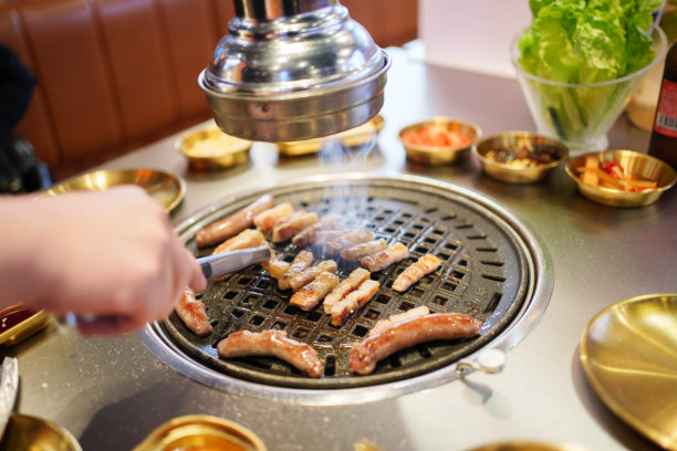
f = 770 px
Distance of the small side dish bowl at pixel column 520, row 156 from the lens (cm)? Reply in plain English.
In this image, the depth of the small side dish bowl at pixel column 520, row 156 is roughly 82.4 cm.
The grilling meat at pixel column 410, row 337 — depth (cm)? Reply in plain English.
The distance from the camera to the grilling meat at pixel column 410, row 337 is 61.7 cm.
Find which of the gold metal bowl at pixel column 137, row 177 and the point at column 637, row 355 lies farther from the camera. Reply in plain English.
Given the gold metal bowl at pixel column 137, row 177 and the point at column 637, row 355, the farther one from the lens is the gold metal bowl at pixel column 137, row 177.
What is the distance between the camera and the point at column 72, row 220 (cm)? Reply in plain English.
The scene depth at the point at column 72, row 220 is 46.5 cm.
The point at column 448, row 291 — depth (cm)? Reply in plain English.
As far as I can tell, the point at column 448, row 291 is 68.0 cm from the camera.
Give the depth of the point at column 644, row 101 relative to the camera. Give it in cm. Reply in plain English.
From where the picture was taken, the point at column 644, row 101 is about 87.2 cm away.
